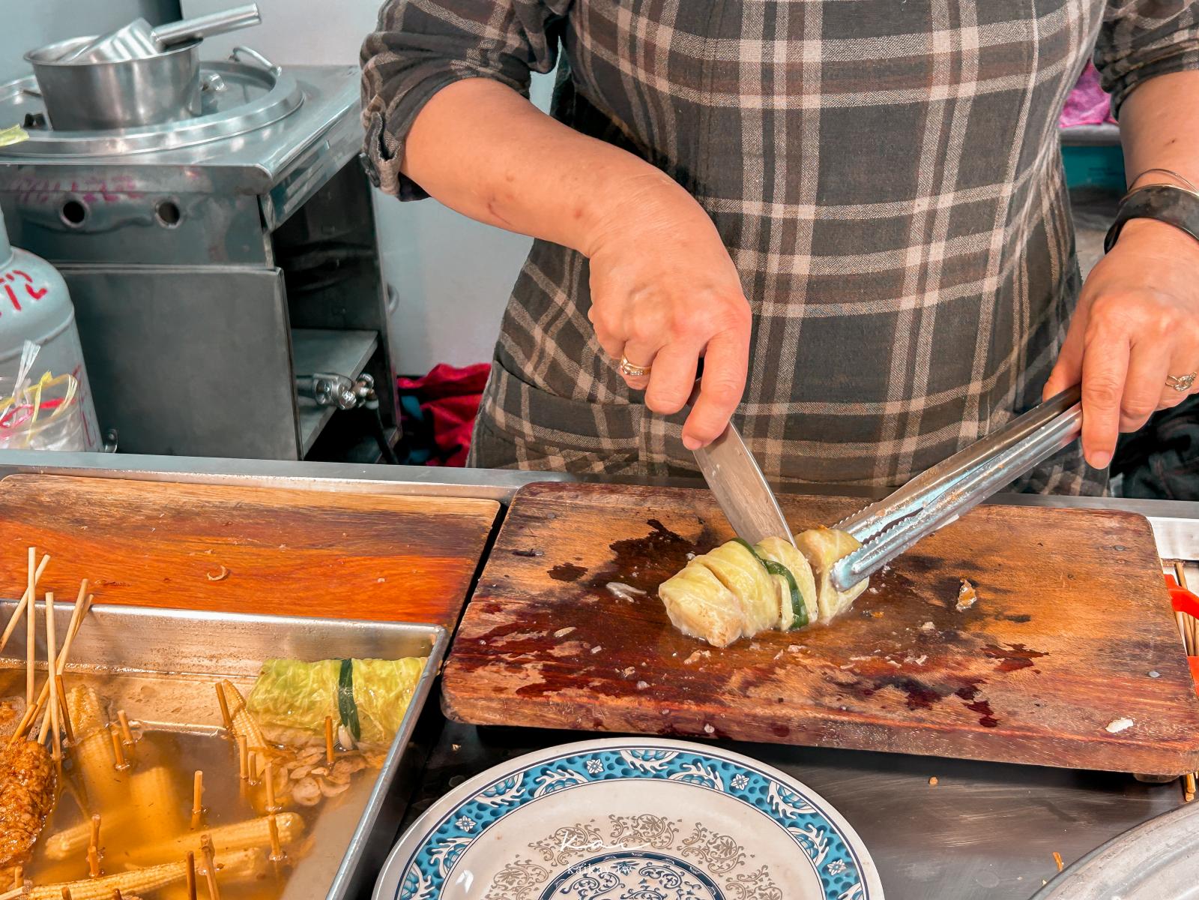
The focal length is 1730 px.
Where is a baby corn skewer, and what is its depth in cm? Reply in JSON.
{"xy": [229, 838], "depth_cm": 91.2}
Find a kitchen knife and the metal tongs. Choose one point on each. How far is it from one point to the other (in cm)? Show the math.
Kitchen knife: pixel (741, 489), depth: about 102.9 cm
Metal tongs: pixel (956, 485), depth: about 100.3 cm
Gap in the image plane: about 12.3 cm
Depth gap = 102.9 - 100.3 = 2.6 cm
Straight-line distance = sqrt(gap in the image plane^2 + depth gap^2) = sqrt(12.3^2 + 2.6^2) = 12.6 cm
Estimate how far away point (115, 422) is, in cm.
186.4
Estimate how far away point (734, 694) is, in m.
0.939
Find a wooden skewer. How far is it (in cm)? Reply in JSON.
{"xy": [52, 679], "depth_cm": 96.9}
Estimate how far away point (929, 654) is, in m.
0.971
